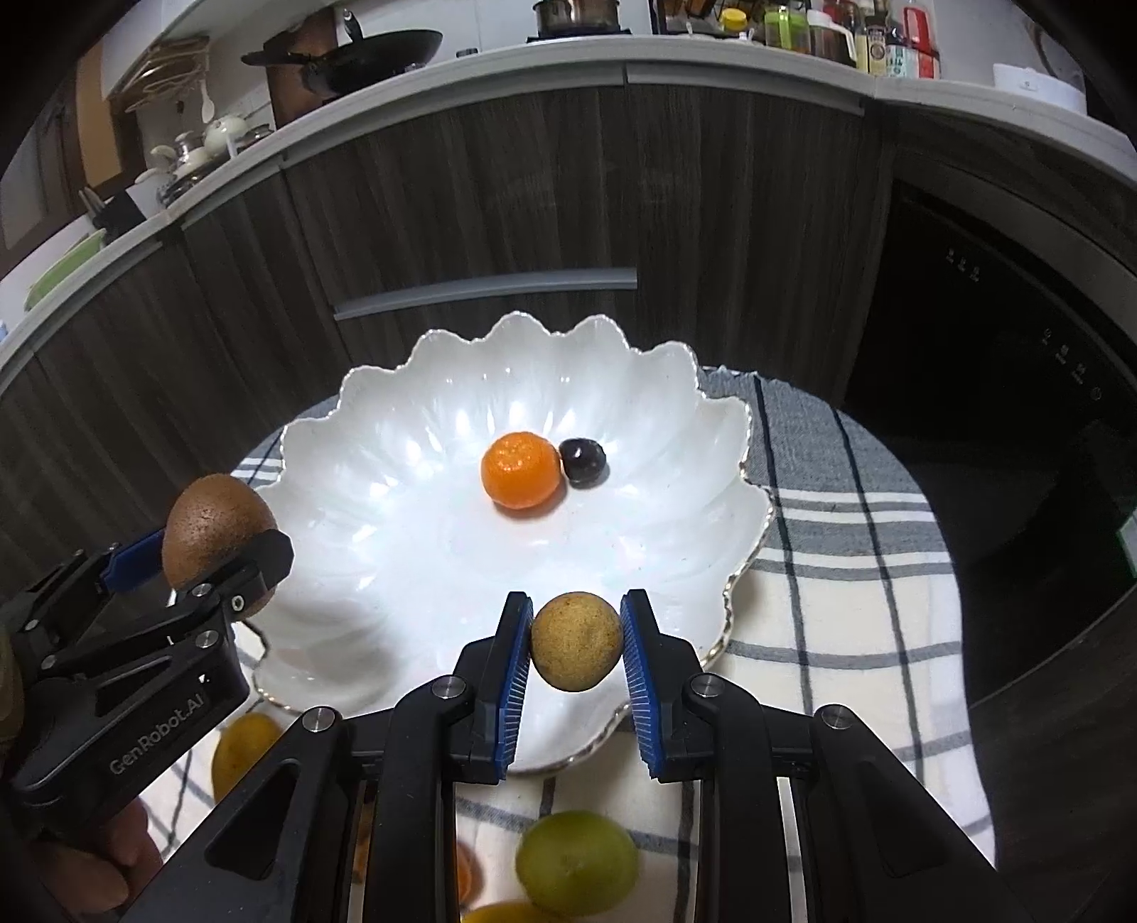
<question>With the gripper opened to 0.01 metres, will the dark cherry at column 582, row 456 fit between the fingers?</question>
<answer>Nope</answer>
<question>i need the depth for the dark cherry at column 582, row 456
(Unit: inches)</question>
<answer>10.0 inches</answer>
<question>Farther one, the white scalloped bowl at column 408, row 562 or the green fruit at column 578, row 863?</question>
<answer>The white scalloped bowl</answer>
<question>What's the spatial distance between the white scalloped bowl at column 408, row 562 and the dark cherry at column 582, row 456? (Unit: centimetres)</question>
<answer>12.0 centimetres</answer>
